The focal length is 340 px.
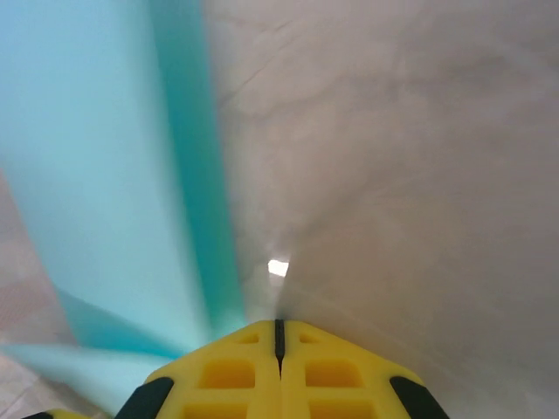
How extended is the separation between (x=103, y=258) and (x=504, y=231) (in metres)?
0.120

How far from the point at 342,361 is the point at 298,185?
1.49 inches

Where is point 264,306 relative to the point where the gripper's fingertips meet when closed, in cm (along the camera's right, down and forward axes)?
(-0.5, -0.9, 0.1)

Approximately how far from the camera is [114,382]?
152 mm

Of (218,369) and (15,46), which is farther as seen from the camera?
(15,46)

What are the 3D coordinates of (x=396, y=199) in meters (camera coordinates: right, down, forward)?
(0.024, -0.002, 0.067)

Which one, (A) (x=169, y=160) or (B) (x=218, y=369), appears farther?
(A) (x=169, y=160)

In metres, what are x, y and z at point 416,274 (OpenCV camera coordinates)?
(0.029, 0.013, 0.071)

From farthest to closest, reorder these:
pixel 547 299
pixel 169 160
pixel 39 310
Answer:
pixel 39 310 → pixel 169 160 → pixel 547 299

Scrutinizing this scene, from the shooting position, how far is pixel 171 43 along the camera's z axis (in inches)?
3.12

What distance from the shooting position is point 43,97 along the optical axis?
108 mm

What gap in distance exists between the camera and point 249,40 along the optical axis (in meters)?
0.070

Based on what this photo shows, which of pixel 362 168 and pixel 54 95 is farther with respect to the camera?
pixel 54 95

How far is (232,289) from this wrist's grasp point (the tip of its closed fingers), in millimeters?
19

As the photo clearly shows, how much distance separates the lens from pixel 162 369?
0.217ft

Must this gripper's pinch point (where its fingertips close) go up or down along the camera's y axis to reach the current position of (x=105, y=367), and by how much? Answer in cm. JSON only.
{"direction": "down", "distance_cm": 3.5}

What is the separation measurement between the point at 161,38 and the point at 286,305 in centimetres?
7.3

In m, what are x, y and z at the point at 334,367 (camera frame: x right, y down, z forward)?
(0.012, 0.032, 0.070)

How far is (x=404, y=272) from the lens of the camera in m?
0.072

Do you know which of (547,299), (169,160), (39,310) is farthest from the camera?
(39,310)

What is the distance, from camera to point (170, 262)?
105 mm

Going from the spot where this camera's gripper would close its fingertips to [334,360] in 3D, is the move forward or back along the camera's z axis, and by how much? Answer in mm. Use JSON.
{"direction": "back", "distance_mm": 23}

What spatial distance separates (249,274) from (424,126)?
0.185 feet

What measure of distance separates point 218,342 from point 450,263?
0.052 metres

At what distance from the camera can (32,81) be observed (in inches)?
4.23

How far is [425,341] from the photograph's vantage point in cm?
7.5

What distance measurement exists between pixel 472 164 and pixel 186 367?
0.213 feet
